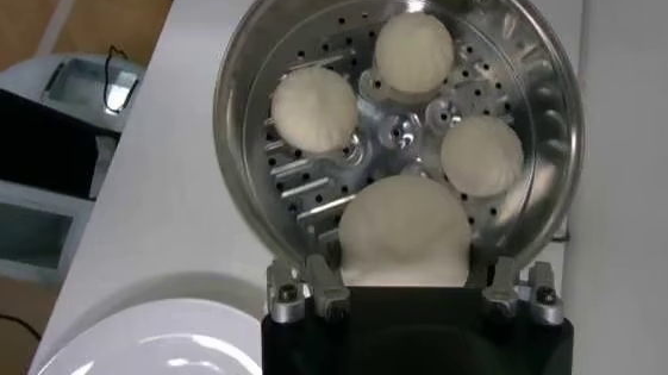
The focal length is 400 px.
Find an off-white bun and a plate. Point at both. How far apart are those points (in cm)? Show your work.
Off-white bun: pixel (313, 97), depth ≈ 32.7 cm
Plate: pixel (173, 336), depth ≈ 42.8 cm
Difference across the image ≈ 29.9 cm
Depth difference = 42.8 - 32.7 = 10.1 cm
Total distance = √(difference across the image² + depth difference²) = √(29.9² + 10.1²) = 31.6 cm
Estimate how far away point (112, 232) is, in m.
0.458
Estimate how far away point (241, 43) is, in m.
0.303
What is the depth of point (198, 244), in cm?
46.8
